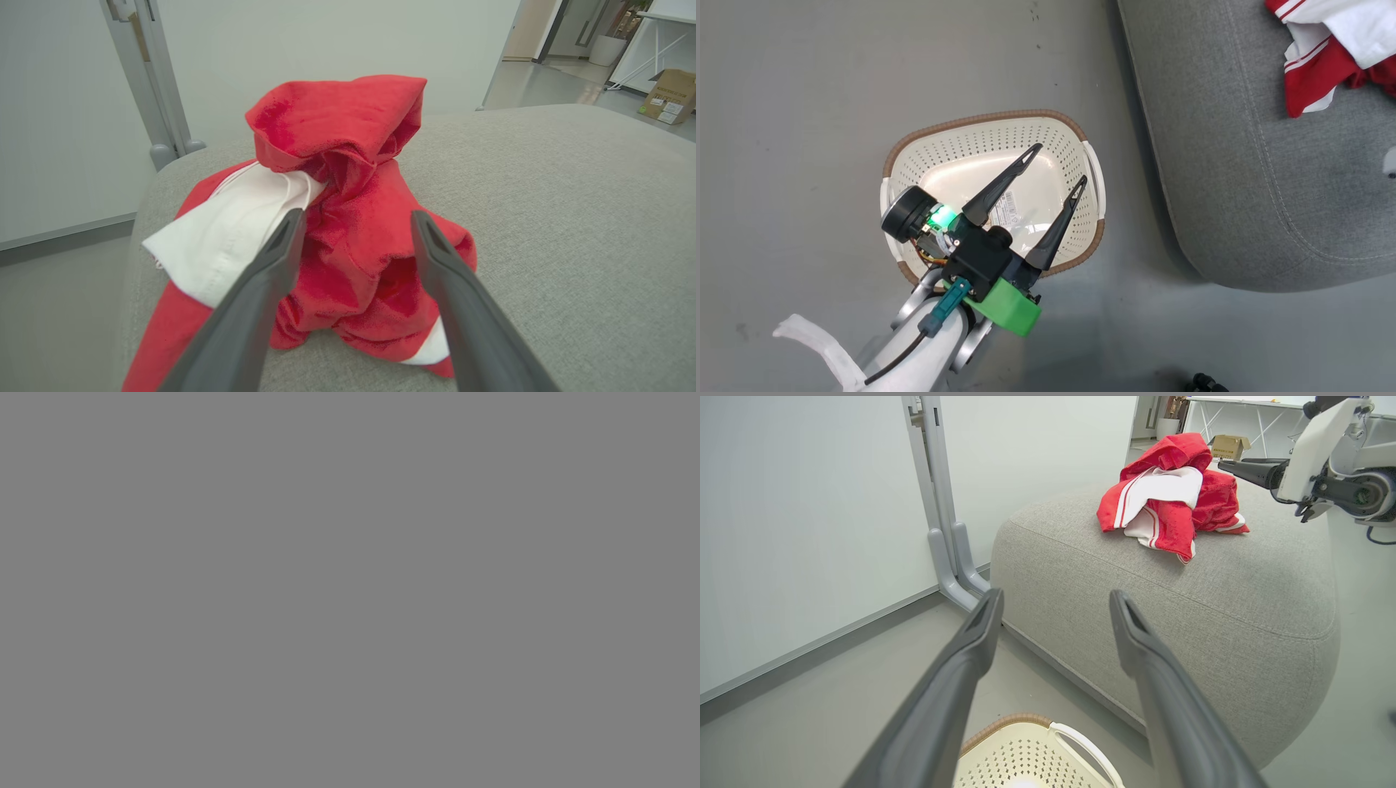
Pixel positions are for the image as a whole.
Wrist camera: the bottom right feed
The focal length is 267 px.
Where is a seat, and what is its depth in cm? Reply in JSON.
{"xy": [1189, 581], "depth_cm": 33.4}
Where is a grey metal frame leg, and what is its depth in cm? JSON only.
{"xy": [948, 530], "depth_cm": 70.2}
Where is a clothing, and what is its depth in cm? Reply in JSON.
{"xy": [1167, 500], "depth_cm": 34.5}
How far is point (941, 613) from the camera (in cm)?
74.8
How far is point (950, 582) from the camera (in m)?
0.734
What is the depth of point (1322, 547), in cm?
41.9
